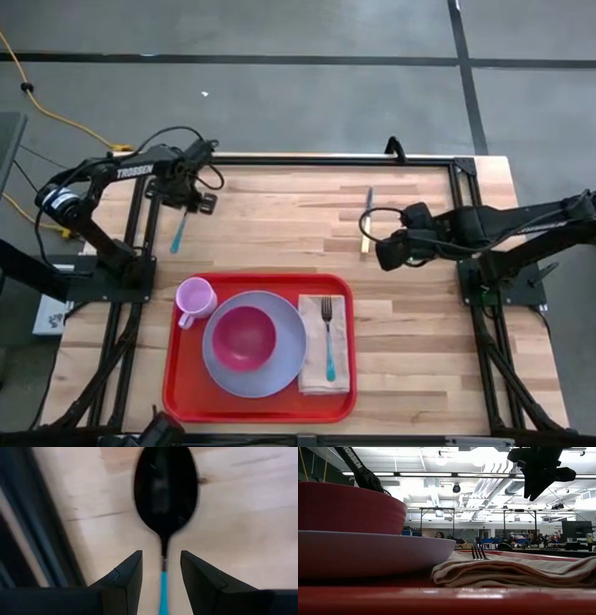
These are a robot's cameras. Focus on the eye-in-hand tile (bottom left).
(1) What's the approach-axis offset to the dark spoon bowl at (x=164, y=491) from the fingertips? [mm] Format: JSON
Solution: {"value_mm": 12}
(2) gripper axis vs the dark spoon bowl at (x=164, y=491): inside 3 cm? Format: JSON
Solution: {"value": false}
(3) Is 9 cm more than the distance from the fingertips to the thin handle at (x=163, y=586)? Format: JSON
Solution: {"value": true}
